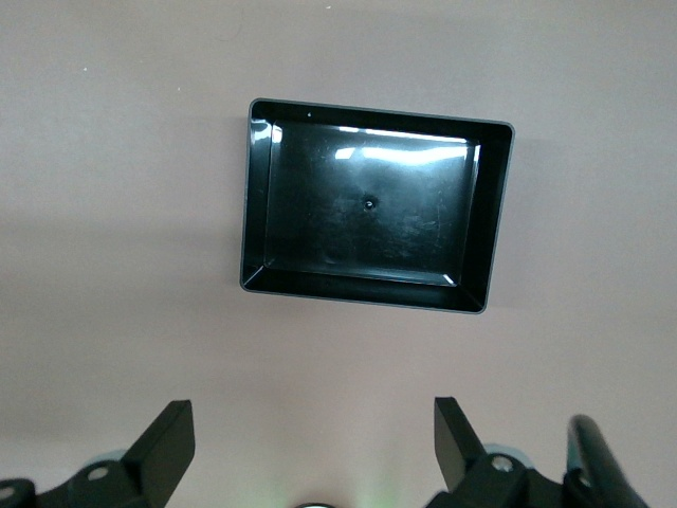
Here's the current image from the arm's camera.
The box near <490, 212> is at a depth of 54.8 centimeters.
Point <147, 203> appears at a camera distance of 61.6 centimeters.
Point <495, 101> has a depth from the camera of 57.6 centimeters.
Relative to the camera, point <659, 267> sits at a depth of 60.9 centimeters.
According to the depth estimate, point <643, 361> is 63.6 centimeters from the camera.
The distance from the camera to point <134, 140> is 60.0 centimeters.
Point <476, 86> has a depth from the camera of 57.3 centimeters.
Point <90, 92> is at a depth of 59.0 centimeters.
